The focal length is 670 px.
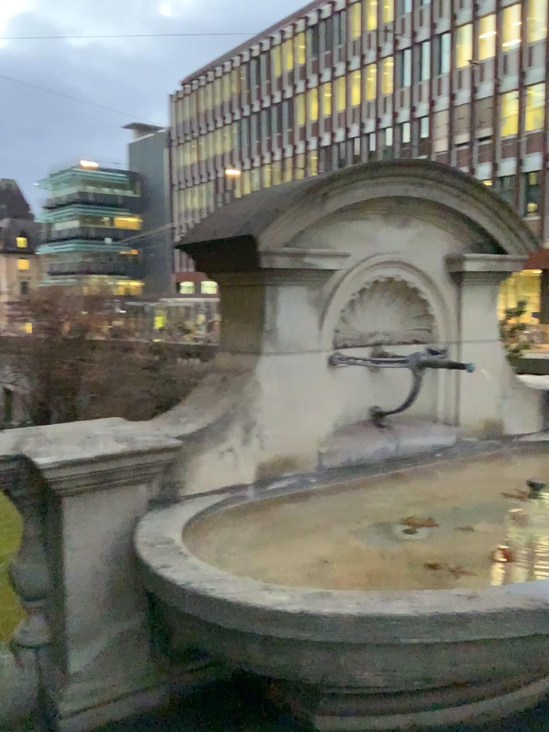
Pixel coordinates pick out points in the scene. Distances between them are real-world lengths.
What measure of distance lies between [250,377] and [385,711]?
1.37m

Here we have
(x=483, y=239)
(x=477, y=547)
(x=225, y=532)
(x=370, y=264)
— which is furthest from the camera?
(x=477, y=547)

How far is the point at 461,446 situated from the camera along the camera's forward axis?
363cm

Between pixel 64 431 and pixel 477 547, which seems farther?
pixel 477 547

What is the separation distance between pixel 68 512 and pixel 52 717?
0.75 metres

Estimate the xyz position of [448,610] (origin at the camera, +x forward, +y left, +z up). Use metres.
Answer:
(1.80, -0.47, -0.65)

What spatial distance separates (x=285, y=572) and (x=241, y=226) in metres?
1.53

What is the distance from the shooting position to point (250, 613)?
1812 mm

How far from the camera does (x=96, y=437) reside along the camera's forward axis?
2.51 m

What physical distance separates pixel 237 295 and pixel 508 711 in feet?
6.38

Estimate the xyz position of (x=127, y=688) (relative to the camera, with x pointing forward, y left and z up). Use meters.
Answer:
(2.59, 0.56, -1.23)

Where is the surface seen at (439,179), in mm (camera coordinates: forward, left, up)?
(3206, -792, 897)

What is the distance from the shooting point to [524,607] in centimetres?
184

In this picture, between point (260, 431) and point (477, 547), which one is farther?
point (477, 547)

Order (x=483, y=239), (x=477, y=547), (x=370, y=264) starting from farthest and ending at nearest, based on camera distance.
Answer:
(x=477, y=547)
(x=483, y=239)
(x=370, y=264)

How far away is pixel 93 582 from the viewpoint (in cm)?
247

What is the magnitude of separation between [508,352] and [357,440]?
1128 millimetres

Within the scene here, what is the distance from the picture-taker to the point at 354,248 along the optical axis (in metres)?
3.14

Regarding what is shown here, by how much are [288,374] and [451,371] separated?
1.05m

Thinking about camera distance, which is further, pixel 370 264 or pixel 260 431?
pixel 370 264

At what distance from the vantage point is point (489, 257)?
140 inches

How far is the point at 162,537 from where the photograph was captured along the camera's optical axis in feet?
7.24

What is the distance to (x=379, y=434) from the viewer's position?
3360mm
